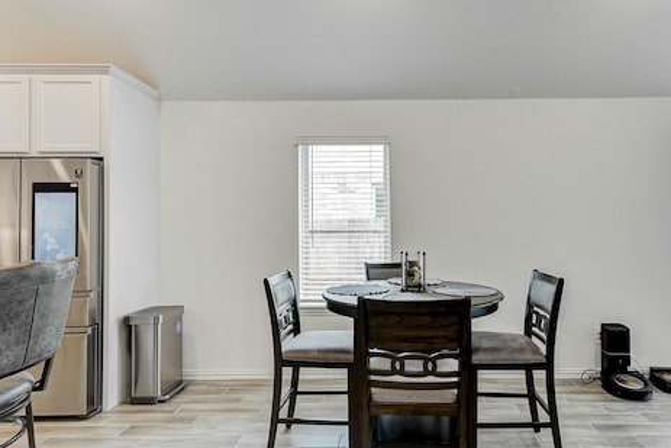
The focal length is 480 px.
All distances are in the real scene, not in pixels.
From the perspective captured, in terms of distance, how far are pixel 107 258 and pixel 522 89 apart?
345cm

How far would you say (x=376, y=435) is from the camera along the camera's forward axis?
2.38 m

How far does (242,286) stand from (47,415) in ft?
5.17

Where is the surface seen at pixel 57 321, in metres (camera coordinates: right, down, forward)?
(-0.94, 0.33, 1.75)

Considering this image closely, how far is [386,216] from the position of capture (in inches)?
165

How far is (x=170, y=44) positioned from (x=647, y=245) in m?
4.15

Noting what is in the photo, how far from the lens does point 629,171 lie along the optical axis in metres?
3.88

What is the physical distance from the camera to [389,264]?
11.8ft

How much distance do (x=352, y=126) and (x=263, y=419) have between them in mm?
2397

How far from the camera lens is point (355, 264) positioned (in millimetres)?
4222

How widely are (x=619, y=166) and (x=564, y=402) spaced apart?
2.00 metres

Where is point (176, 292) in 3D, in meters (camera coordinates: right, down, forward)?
(-1.35, 0.58, 4.31)

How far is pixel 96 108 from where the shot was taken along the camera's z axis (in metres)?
3.55

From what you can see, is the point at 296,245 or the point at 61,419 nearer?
the point at 61,419

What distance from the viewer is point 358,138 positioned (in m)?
4.14

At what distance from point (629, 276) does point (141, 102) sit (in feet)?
14.0

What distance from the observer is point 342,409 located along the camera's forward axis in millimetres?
3486

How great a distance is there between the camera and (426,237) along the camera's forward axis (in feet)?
13.5

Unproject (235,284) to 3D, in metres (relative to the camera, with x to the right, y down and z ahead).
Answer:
(-0.85, 0.52, 4.27)

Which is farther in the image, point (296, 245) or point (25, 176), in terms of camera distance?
point (296, 245)
